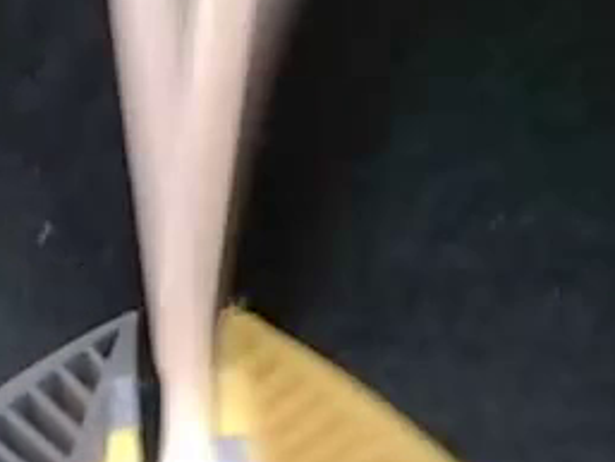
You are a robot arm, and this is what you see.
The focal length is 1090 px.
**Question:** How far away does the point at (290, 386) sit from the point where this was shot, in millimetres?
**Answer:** Its depth is about 115 millimetres.

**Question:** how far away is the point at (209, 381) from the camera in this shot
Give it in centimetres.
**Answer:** Roughly 12.5 centimetres.

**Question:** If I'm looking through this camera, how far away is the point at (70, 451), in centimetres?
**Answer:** 10.3 centimetres from the camera.

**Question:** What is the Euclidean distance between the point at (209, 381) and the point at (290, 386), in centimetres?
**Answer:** Roughly 1.4 centimetres in a straight line.

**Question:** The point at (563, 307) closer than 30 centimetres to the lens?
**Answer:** Yep.

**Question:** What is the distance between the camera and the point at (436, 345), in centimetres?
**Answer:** About 12.9 centimetres from the camera.

